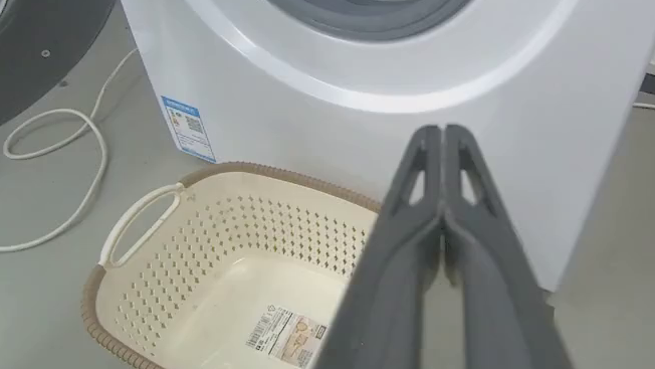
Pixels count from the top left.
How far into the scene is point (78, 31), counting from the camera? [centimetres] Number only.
54.8

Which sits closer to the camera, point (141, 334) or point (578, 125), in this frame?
point (578, 125)

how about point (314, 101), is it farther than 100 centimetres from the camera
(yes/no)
No

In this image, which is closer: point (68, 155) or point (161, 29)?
point (161, 29)

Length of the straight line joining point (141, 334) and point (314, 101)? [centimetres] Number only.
31.7

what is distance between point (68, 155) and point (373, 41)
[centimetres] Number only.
63.6

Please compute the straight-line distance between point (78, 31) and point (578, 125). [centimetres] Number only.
51.3

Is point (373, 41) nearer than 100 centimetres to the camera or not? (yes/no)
Yes

